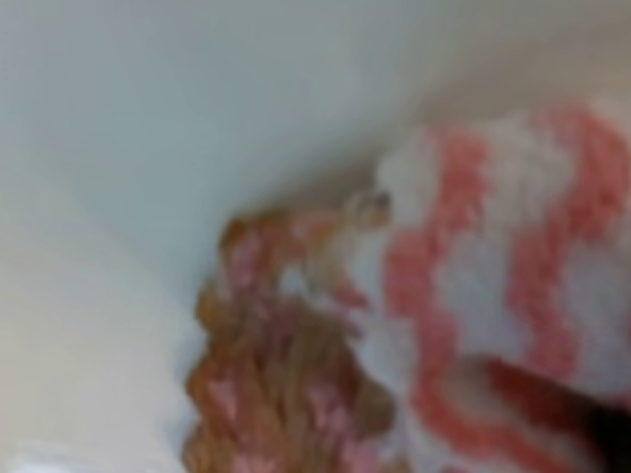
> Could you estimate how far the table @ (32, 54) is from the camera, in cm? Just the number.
10.6
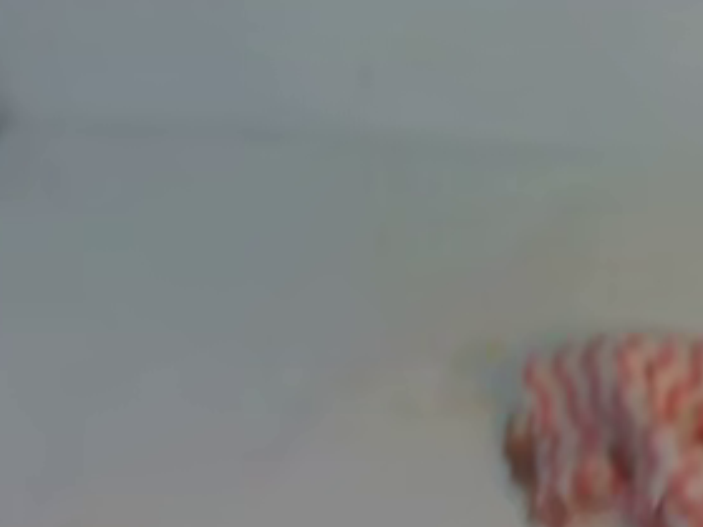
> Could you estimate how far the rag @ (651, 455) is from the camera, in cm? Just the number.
54.1
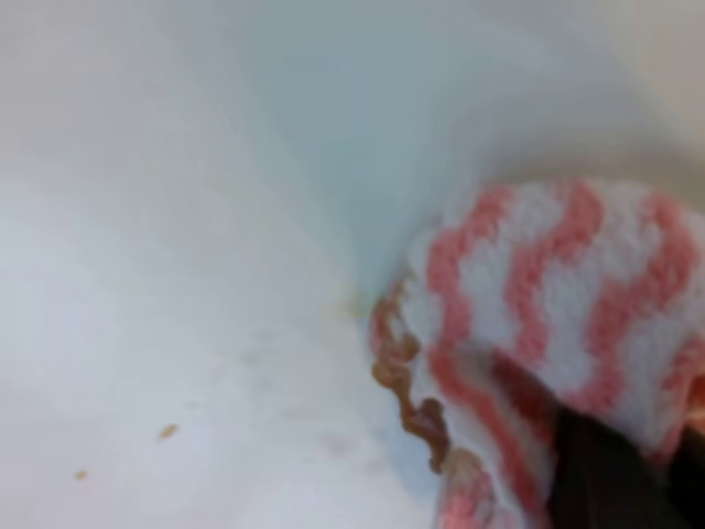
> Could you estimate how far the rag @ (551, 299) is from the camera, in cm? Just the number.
11.7
